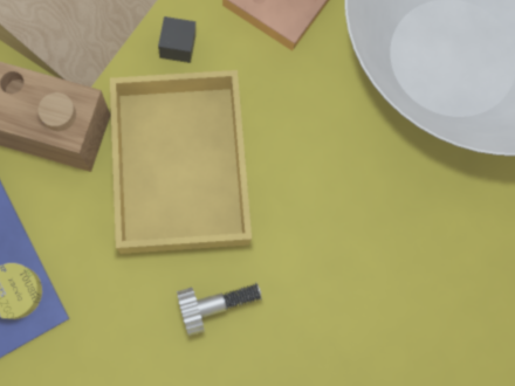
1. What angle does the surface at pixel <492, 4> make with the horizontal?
roughly 57°
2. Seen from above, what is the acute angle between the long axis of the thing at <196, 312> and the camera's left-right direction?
roughly 17°
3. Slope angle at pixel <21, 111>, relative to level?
roughly 0°
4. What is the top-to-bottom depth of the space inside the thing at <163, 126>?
roughly 0.04 m
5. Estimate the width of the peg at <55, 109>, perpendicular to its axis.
roughly 0.03 m
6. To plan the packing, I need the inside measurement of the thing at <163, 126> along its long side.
roughly 0.14 m
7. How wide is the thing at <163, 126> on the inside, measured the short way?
roughly 0.10 m
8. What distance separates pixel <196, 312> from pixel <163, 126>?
roughly 0.18 m
